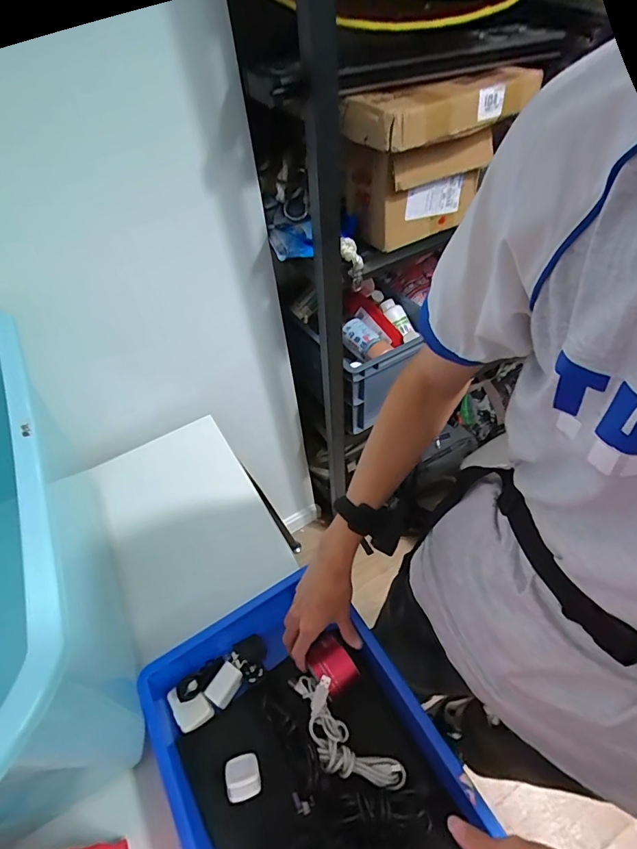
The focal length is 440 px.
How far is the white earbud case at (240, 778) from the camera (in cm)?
53.1
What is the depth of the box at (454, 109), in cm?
69.1
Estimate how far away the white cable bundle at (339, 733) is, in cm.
54.2
